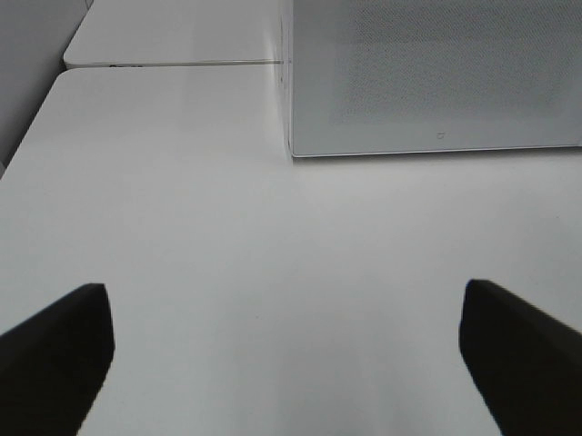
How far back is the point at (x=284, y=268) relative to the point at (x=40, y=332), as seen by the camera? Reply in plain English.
My estimate is 0.330 m.
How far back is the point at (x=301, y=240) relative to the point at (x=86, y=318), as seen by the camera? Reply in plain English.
My estimate is 0.337 m.
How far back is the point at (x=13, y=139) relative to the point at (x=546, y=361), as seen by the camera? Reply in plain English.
My estimate is 0.503 m.
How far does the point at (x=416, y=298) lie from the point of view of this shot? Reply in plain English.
The camera is 0.390 m from the point at (x=416, y=298).
